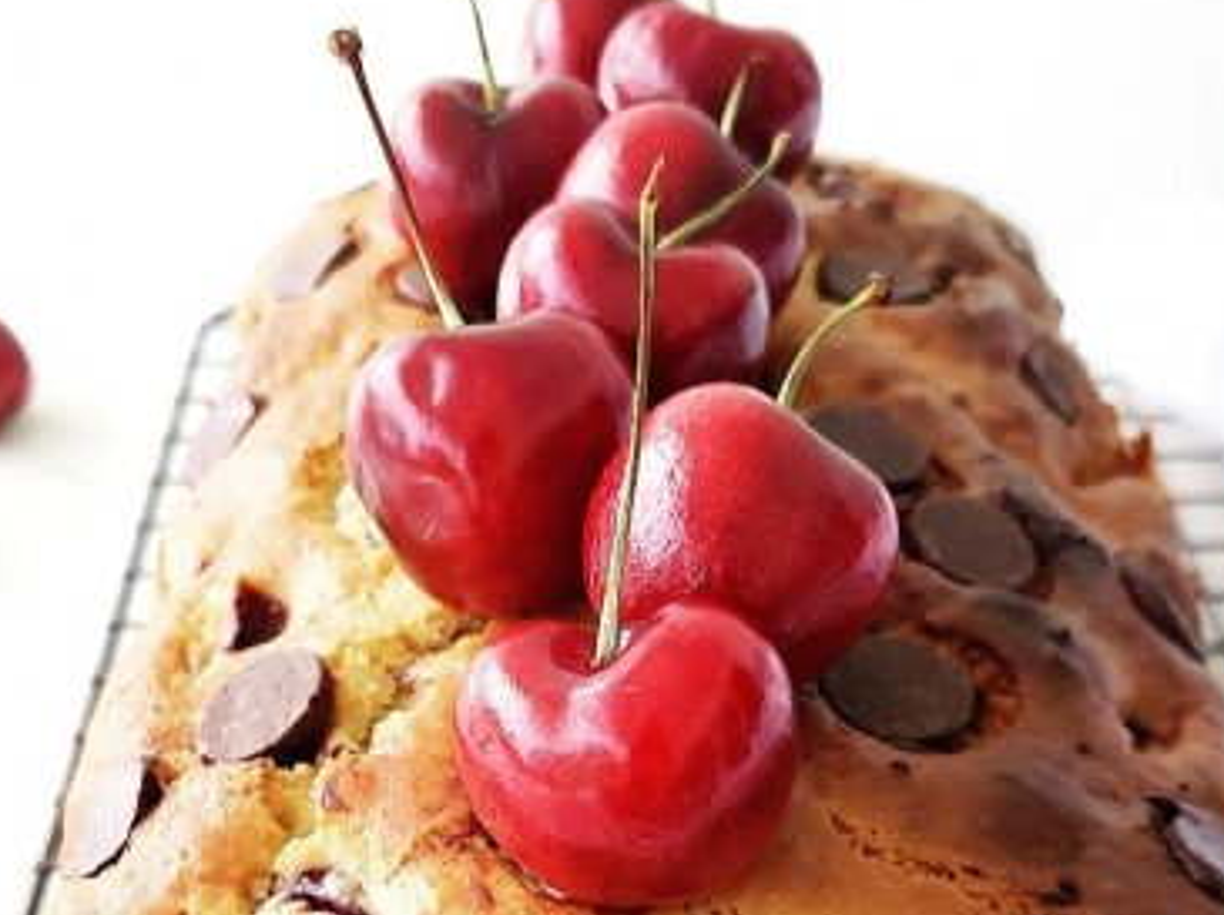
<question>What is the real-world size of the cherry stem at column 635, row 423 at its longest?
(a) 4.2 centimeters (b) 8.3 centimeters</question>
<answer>a</answer>
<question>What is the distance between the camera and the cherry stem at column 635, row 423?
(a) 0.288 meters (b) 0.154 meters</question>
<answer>a</answer>
